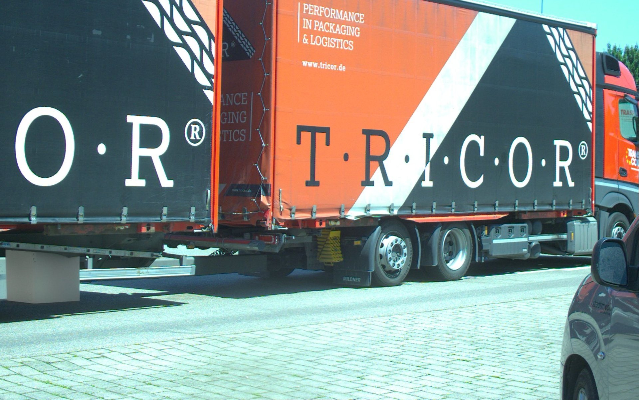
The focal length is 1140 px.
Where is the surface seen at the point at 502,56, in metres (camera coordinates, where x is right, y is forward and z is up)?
(2.67, 16.52, 2.00)

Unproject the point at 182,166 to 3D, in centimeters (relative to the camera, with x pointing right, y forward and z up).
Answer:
(-143, 1213, 31)

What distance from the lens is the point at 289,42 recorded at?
1331cm

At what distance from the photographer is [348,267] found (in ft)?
48.1

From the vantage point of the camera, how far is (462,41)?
52.1ft

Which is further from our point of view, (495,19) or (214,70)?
(495,19)

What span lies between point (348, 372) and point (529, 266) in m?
11.7

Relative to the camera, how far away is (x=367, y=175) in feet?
47.2

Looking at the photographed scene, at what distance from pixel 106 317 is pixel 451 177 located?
5.87 m

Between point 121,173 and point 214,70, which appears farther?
point 214,70

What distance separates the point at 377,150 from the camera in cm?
1456

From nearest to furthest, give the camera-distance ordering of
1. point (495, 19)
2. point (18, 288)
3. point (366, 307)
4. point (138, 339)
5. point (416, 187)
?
point (138, 339), point (18, 288), point (366, 307), point (416, 187), point (495, 19)

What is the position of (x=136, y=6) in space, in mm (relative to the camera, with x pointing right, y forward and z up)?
(-1848, 11660, 1917)

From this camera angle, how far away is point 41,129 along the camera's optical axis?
10918 mm

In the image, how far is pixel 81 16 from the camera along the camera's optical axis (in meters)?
11.2

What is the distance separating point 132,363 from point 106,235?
3.71 meters

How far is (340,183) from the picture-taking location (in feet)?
46.1

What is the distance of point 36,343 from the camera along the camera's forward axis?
31.8 ft

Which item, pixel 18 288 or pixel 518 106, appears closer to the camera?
pixel 18 288

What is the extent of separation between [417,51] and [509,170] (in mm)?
2724

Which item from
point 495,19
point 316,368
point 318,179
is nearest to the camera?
point 316,368

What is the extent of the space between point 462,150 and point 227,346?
7.68 meters

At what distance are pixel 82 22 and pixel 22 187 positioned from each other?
5.69ft
